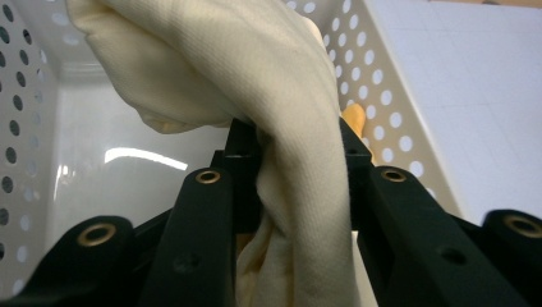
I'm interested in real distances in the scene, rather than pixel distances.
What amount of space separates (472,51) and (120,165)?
1.255ft

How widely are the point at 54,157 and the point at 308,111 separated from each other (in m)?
0.173

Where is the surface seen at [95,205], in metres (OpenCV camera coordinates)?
(-0.106, 0.031, 0.166)

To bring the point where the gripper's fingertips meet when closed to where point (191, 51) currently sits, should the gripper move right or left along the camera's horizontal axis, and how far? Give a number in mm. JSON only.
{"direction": "left", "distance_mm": 25}

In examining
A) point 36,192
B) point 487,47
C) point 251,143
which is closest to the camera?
point 251,143

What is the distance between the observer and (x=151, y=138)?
0.190m

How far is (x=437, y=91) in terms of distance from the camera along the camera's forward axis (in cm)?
27.9

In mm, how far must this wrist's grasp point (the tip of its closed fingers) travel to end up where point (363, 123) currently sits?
93

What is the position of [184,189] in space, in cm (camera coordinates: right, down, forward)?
(-2.3, 1.0, 7.3)

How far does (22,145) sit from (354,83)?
0.195 m

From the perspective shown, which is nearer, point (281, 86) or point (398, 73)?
point (281, 86)

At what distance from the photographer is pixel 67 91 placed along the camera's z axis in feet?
0.620

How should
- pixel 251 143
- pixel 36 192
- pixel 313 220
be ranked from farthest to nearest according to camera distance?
pixel 36 192, pixel 251 143, pixel 313 220

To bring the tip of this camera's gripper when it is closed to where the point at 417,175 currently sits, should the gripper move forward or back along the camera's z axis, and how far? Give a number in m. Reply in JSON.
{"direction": "forward", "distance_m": 0.038}

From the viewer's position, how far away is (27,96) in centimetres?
15.0

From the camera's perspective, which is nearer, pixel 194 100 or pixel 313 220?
pixel 313 220

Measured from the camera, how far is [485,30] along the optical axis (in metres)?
0.346

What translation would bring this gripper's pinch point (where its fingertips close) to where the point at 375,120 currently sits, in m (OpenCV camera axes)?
(0.060, -0.016, 0.065)

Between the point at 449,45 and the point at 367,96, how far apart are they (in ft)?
0.711

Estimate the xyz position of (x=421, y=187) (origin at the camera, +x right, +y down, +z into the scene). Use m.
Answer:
(0.040, 0.009, 0.074)

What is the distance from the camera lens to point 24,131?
14.5cm

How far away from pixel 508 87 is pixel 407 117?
25.6cm

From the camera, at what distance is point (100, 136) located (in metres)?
0.183

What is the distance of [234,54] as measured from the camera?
0.233 ft

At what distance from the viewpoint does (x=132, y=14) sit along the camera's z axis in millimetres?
72

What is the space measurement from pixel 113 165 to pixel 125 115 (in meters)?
0.037

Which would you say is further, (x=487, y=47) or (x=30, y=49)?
(x=487, y=47)
